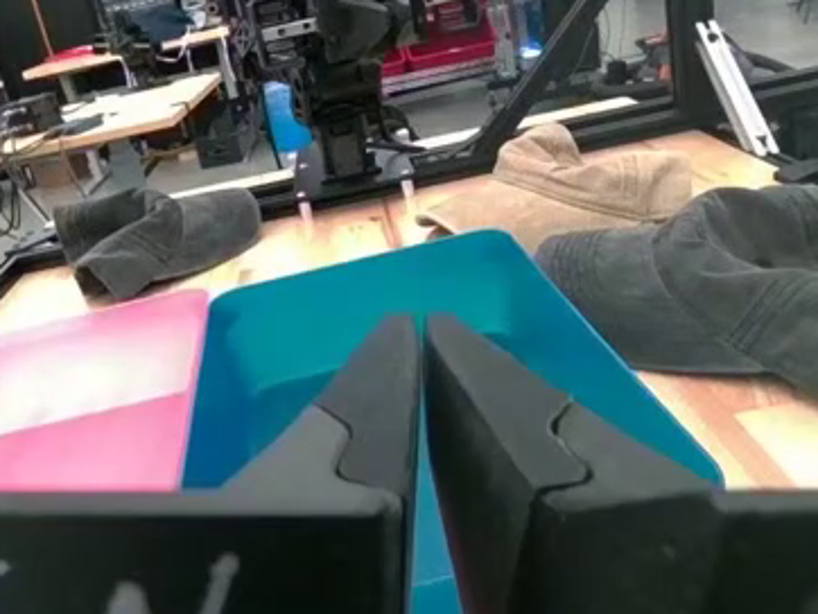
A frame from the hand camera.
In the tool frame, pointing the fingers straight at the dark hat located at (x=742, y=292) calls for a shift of 19.4 cm to the right and 11.0 cm down.
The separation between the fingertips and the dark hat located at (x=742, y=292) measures 33.7 cm.
